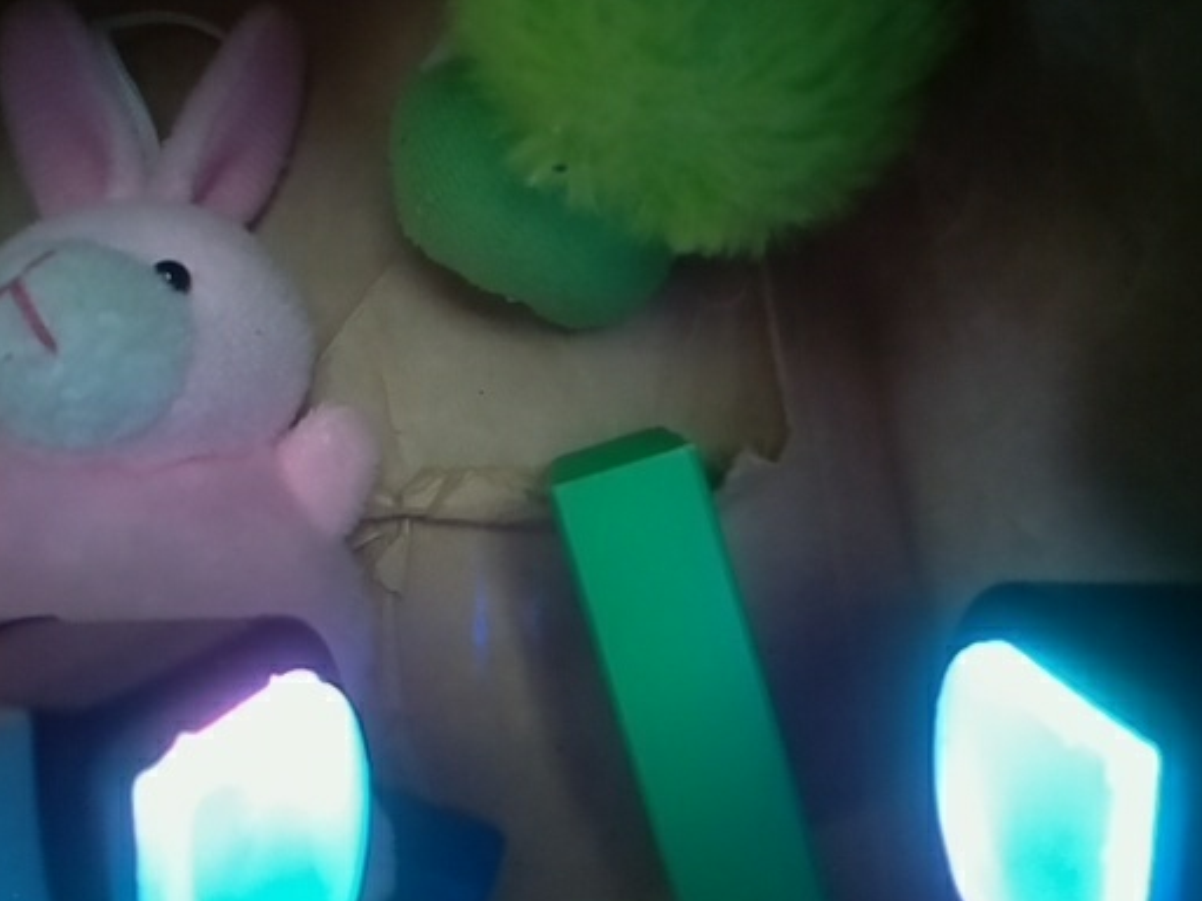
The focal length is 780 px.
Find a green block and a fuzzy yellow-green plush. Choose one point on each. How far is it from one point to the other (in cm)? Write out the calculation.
Green block: at (632, 498), depth ≈ 7.9 cm
Fuzzy yellow-green plush: at (705, 12), depth ≈ 6.6 cm
Offset across the image ≈ 4.4 cm
Depth offset = 7.9 - 6.6 = 1.3 cm
Distance = sqrt(offset across the image^2 + depth offset^2) = sqrt(4.4^2 + 1.3^2) = 4.6 cm
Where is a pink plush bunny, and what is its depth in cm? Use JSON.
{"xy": [167, 470], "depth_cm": 8.2}
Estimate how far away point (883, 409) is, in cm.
11.3
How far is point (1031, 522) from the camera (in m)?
0.10
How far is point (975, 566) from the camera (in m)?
0.11
